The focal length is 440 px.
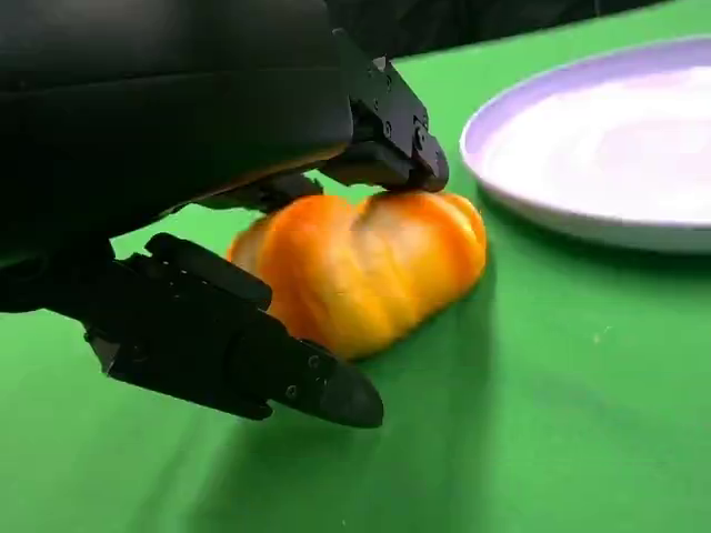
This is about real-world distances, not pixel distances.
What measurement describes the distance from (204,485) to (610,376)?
129 millimetres

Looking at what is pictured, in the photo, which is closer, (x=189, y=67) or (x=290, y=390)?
(x=189, y=67)

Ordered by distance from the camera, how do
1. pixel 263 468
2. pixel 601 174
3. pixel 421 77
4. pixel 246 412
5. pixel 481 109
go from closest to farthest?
pixel 246 412 → pixel 263 468 → pixel 601 174 → pixel 481 109 → pixel 421 77

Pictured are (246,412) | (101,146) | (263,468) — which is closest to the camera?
(101,146)

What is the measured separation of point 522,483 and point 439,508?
0.073 ft

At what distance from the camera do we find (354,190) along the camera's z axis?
0.282 m

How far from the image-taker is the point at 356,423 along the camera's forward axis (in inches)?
4.78

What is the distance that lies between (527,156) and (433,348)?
0.140m

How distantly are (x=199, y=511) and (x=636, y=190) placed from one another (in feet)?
0.703

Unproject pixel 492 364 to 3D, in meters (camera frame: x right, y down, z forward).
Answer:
(0.043, 0.032, 0.144)

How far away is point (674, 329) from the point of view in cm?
13.6

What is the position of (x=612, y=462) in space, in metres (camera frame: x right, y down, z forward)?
(0.064, 0.050, 0.110)

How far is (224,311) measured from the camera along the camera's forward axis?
95mm

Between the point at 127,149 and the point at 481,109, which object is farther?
the point at 481,109

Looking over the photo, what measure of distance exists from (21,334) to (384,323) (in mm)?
234

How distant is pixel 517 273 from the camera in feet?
0.578

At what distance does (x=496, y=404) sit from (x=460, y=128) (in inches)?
9.29

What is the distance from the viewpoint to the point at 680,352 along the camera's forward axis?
0.129m

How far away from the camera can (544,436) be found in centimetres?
12.0

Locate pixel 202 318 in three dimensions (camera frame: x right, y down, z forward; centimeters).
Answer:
(-3.3, 1.1, 9.2)

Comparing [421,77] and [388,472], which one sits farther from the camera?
[421,77]

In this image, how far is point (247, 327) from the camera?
0.099 metres

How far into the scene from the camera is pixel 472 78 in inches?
16.19
